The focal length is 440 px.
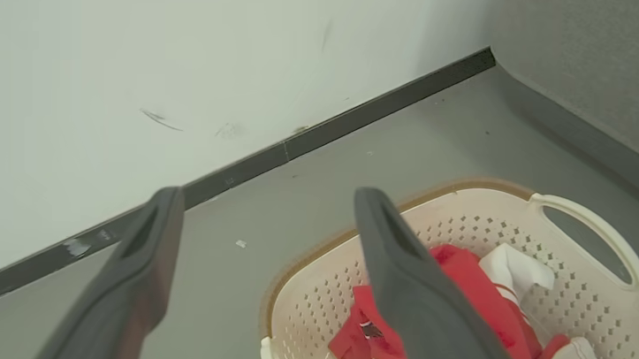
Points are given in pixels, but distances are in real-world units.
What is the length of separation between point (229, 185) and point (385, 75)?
1.010 ft

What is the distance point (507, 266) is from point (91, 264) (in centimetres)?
55.3

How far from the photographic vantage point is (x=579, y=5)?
46.5 cm

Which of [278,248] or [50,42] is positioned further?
[278,248]

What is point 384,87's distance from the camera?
714 mm

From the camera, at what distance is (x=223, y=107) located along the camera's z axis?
59.8cm

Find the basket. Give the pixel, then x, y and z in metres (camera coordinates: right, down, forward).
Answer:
(633,328), at (0.246, 0.117, 0.367)

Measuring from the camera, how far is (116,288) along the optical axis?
7.4 centimetres

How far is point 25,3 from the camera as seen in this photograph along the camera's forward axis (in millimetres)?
400

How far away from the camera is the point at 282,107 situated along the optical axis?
649mm

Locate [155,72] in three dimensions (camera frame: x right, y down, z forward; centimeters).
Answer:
(-20.4, -13.4, 51.6)

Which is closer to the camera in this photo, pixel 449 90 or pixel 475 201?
pixel 475 201

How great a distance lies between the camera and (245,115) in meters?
0.626

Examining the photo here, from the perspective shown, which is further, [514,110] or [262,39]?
[514,110]

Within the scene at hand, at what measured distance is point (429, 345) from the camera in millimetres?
74

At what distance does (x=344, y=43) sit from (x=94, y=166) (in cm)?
39.3

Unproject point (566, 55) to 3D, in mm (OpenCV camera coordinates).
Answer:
(281, -142, 506)

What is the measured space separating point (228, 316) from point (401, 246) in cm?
50.5
